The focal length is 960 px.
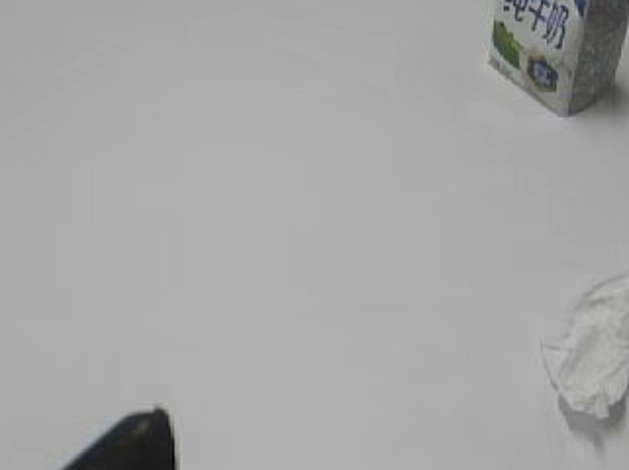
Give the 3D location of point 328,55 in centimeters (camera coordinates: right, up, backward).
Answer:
(0.8, 10.6, -57.1)

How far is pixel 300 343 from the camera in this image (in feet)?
1.418

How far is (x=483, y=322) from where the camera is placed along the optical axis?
0.432 meters

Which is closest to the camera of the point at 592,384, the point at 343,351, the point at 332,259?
the point at 592,384

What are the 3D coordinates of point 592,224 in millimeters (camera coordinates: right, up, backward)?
(138, 5, -468)

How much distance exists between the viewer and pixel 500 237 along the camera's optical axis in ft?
1.528

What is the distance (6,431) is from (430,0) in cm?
35.8

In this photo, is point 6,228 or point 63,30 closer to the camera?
point 6,228

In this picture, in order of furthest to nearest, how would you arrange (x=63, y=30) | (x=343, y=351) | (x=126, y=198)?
(x=63, y=30) → (x=126, y=198) → (x=343, y=351)

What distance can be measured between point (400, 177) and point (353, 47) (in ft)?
0.373

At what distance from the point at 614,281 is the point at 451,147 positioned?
0.408ft

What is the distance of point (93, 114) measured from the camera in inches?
21.48

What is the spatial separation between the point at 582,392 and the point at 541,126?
18.0 cm

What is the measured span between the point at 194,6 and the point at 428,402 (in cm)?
32.0

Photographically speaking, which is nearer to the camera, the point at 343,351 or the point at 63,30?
the point at 343,351

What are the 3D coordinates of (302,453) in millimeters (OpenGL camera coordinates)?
(-5, -89, -395)

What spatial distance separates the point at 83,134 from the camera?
1.754ft

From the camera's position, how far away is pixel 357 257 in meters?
0.463

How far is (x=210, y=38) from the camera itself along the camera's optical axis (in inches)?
23.11

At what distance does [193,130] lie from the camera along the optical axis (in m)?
0.532

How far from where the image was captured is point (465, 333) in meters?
0.429

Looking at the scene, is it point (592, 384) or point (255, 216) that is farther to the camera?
point (255, 216)
